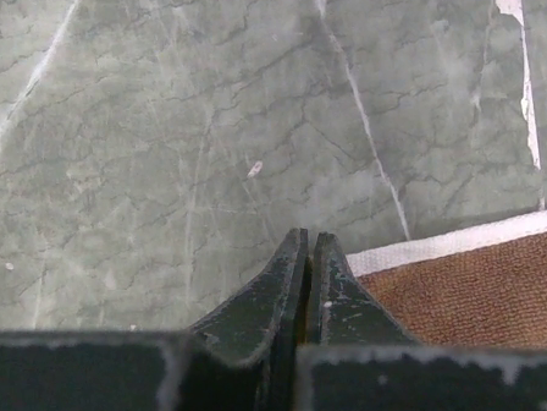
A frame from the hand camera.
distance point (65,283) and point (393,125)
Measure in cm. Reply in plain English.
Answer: approx 10.4 cm
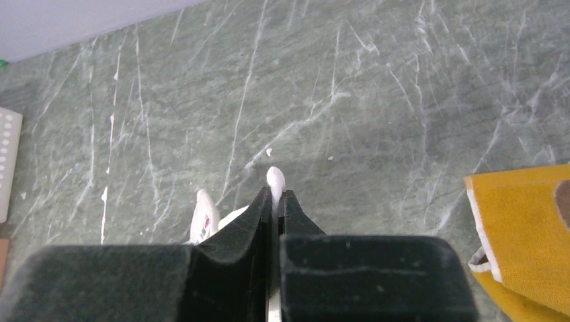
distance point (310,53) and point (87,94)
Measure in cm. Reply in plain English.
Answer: approx 38.0 cm
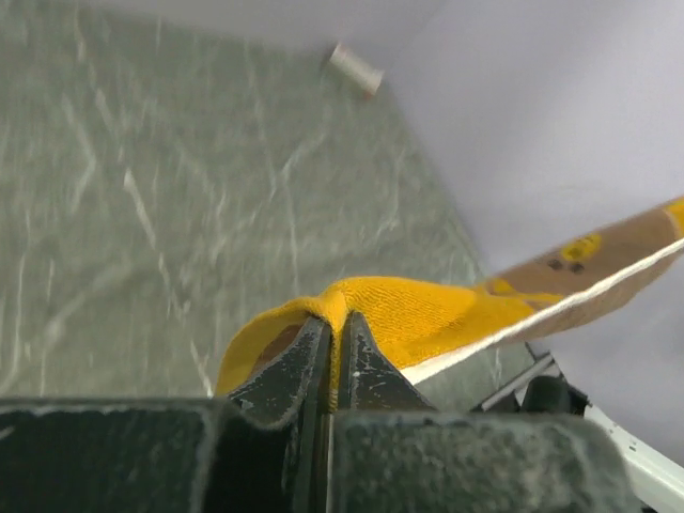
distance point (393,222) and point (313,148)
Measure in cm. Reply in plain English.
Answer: approx 18.5 cm
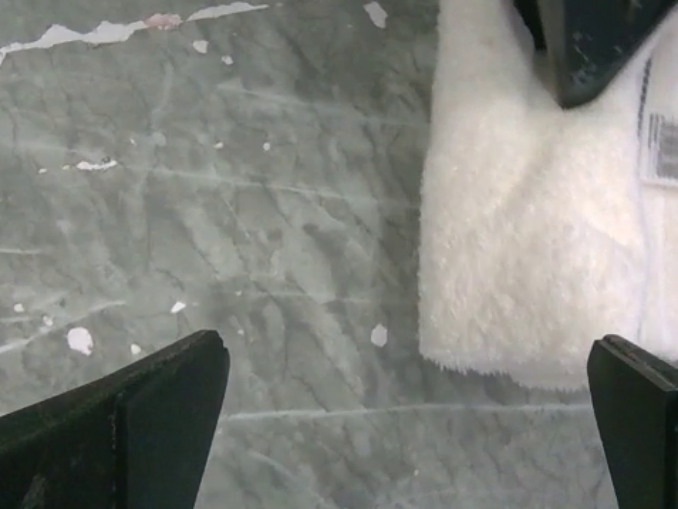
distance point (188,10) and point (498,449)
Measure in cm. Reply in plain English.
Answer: approx 19.2 cm
